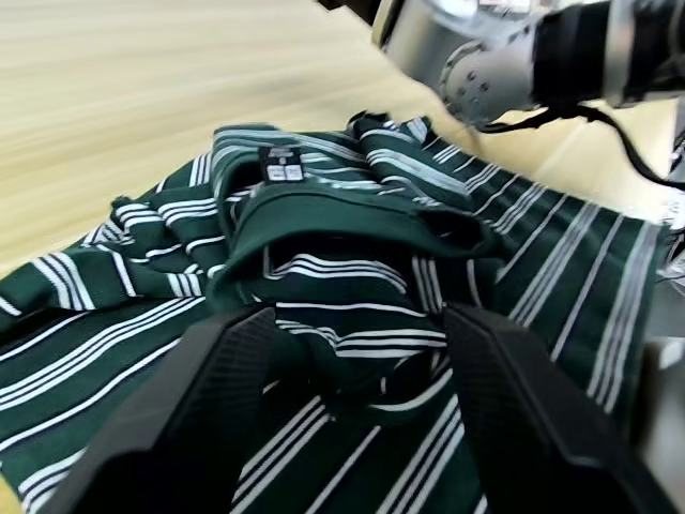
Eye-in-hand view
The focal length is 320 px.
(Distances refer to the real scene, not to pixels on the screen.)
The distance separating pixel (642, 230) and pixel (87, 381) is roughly 31.9 cm.
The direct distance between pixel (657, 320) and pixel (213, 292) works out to 21.2 cm.
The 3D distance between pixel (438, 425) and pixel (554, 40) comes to 22.6 cm.
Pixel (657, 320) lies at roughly 16.3 cm from the camera.
